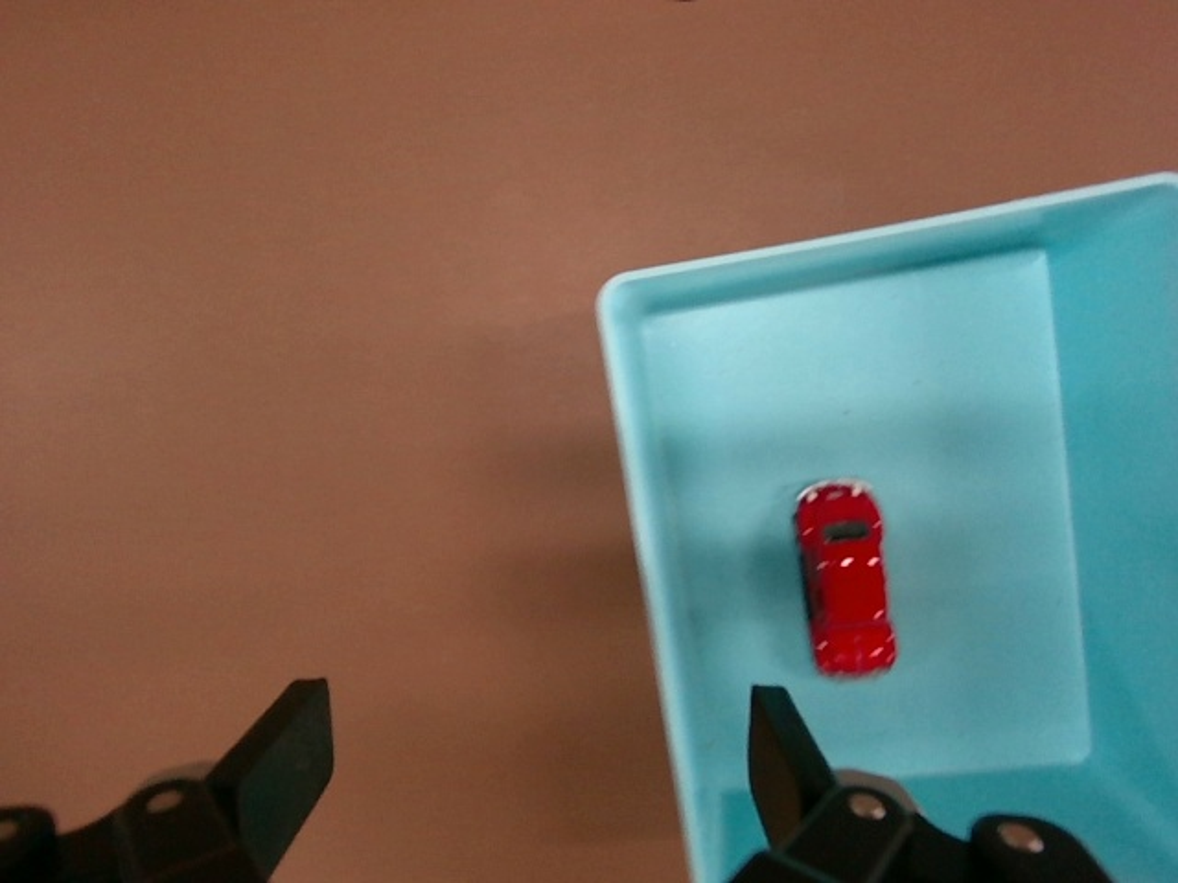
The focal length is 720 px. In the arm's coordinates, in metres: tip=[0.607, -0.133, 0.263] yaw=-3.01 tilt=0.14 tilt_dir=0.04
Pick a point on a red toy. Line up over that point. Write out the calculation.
Red toy: at (836, 523)
Spot straight below the gripper: (631, 499)
Offset right in the picture ≈ 0.110 m
Offset up in the picture ≈ -0.006 m
Picture right, in the arm's axes = (cos(yaw), sin(yaw)) = (cos(-3.01), sin(-3.01)) = (-0.991, -0.131)
Picture up, in the arm's axes = (-sin(yaw), cos(yaw)) = (0.131, -0.991)
Move = offset right × picture right + offset up × picture up = 0.110 × (-0.991, -0.131) + (-0.006) × (0.131, -0.991) = (-0.110, -0.008) m
New position = tip + move = (0.607, -0.133) + (-0.110, -0.008) = (0.497, -0.141) m
Length of the move = √((-0.110)² + (-0.008)²) = 0.110 m
Lined up before the move (within 0.02 m)? 0.110 ≥ 0.02, so no
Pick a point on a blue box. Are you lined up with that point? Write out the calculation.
Blue box: at (976, 363)
Spot straight below the gripper: (631, 499)
Offset right in the picture ≈ 0.189 m
Offset up in the picture ≈ 0.078 m
Picture right, in the arm's axes = (cos(yaw), sin(yaw)) = (cos(-3.01), sin(-3.01)) = (-0.991, -0.131)
Picture up, in the arm's axes = (-sin(yaw), cos(yaw)) = (0.131, -0.991)
Move = offset right × picture right + offset up × picture up = 0.189 × (-0.991, -0.131) + 0.078 × (0.131, -0.991) = (-0.177, -0.102) m
New position = tip + move = (0.607, -0.133) + (-0.177, -0.102) = (0.430, -0.235) m
Length of the move = √((-0.177)² + (-0.102)²) = 0.204 m
Lined up (within 0.02 m)? 0.204 ≥ 0.02, so no
